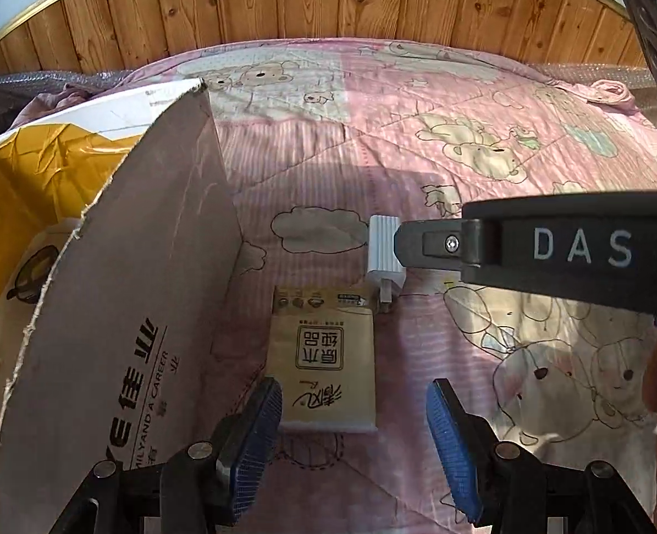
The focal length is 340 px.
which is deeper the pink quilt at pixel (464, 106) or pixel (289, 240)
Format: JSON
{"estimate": "pink quilt at pixel (464, 106)"}

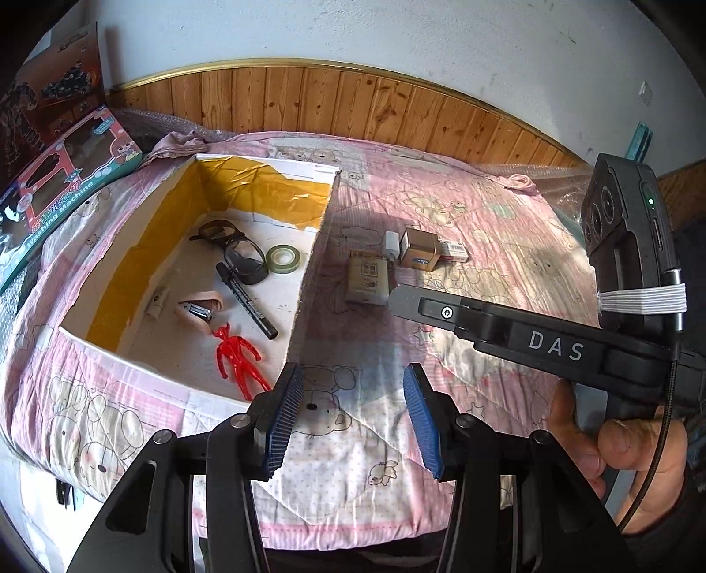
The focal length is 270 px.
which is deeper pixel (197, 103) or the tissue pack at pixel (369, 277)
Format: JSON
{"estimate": "pixel (197, 103)"}

